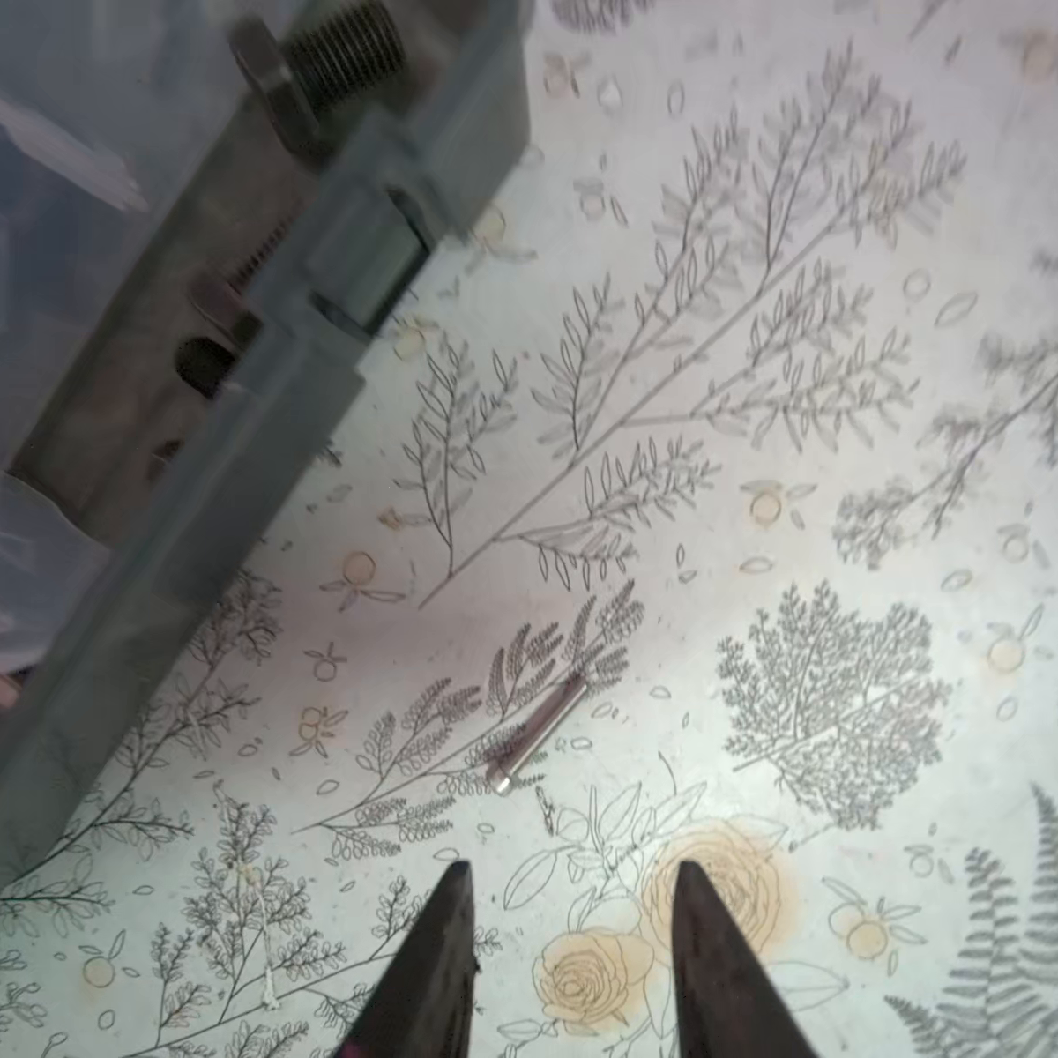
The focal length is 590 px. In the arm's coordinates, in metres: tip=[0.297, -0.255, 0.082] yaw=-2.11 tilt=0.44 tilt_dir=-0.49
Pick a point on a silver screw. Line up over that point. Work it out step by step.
Silver screw: at (538, 733)
Going straight down, the gripper lands at: (587, 745)
Gap right in the picture ≈ -0.012 m
Gap up in the picture ≈ 0.003 m
Picture right, in the arm's axes = (cos(yaw), sin(yaw)) = (cos(-2.11), sin(-2.11)) = (-0.513, -0.858)
Picture up, in the arm's axes = (-sin(yaw), cos(yaw)) = (0.858, -0.513)
Move = gap right × picture right + gap up × picture up = -0.012 × (-0.513, -0.858) + 0.003 × (0.858, -0.513) = (0.009, 0.009) m
Target = tip + move = (0.297, -0.255) + (0.009, 0.009) = (0.306, -0.246) m
Length of the move = √(0.009² + 0.009²) = 0.013 m
Lined up already (within 0.02 m)? 0.013 < 0.02, so yes
